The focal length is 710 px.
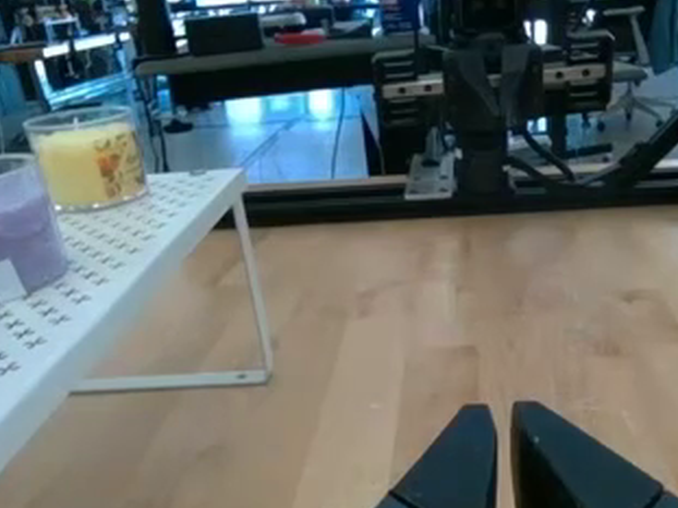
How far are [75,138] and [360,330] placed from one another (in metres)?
0.235

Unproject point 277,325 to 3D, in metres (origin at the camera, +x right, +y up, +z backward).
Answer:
(-0.044, -0.055, -0.541)

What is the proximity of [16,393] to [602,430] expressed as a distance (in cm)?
28.7

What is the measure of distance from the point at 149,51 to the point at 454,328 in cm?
80.1

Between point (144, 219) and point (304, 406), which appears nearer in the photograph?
point (144, 219)

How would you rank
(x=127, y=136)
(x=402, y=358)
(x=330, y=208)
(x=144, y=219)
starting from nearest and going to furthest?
(x=144, y=219), (x=127, y=136), (x=402, y=358), (x=330, y=208)

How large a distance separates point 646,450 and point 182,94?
37.83 inches

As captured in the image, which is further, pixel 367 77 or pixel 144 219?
pixel 367 77

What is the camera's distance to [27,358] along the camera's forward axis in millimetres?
221

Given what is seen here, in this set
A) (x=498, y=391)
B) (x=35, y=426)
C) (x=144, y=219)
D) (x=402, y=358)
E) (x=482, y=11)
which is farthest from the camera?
(x=482, y=11)

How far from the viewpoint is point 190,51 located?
3.686ft

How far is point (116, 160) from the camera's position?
0.376 metres

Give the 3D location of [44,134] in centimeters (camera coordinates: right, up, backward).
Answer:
(-14.1, 5.7, -36.8)

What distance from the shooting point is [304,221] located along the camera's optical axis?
2.510 feet

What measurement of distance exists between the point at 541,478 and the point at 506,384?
13.85 inches

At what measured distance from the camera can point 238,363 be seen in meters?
0.492

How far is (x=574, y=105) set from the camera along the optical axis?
0.544 meters

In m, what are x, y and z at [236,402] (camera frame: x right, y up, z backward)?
(-0.062, -0.093, -0.446)

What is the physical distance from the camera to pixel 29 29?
142.88 inches

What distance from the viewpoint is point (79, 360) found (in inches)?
8.97

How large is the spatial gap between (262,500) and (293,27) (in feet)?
3.320

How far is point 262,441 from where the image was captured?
0.400 m

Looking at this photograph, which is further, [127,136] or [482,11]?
[482,11]
